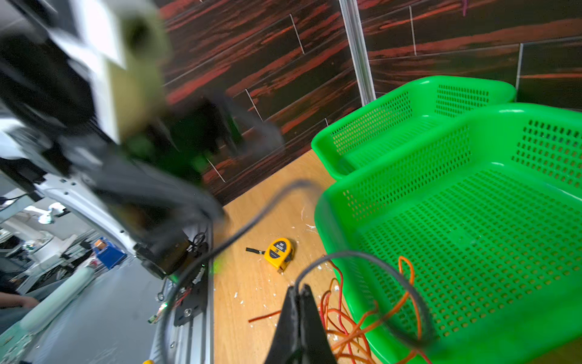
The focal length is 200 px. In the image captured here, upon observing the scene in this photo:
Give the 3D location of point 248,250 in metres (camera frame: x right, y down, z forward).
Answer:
(-0.112, 0.161, 0.497)

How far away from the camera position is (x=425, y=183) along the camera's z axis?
386 mm

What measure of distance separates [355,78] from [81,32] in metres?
0.836

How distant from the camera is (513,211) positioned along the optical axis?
0.304m

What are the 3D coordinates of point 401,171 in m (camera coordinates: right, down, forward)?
(0.194, -0.015, 0.369)

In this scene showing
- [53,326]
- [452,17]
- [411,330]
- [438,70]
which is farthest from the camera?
[53,326]

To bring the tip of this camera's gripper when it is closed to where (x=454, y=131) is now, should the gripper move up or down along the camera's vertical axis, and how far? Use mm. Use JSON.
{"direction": "up", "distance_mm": 130}

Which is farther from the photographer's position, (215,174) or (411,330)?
(215,174)

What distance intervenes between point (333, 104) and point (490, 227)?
0.634 metres

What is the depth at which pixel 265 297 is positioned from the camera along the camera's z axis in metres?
0.388

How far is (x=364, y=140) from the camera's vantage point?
613mm

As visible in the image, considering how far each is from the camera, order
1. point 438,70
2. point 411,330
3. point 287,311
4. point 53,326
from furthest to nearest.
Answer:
point 53,326
point 438,70
point 411,330
point 287,311

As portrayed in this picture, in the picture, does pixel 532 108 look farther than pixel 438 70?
No

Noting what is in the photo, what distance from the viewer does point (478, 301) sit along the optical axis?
0.249 m

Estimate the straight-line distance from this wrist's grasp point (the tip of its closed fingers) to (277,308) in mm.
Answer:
311

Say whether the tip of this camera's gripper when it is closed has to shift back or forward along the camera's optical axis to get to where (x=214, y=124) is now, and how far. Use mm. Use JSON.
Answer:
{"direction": "forward", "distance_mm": 85}

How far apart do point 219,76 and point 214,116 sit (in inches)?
21.68

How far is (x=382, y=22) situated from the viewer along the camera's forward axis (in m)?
0.615

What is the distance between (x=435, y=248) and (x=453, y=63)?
43.7cm

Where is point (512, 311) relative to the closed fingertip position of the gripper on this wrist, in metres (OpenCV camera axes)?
(0.248, 0.089, 0.136)

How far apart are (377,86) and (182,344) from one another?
90.7cm

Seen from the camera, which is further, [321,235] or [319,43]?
[319,43]

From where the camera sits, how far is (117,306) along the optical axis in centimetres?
54.8

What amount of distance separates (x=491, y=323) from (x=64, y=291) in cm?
108.0

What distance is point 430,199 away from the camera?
37.7 centimetres

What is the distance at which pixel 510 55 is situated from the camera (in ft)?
1.285

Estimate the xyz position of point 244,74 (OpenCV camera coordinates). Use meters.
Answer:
(-0.163, -0.323, 0.663)
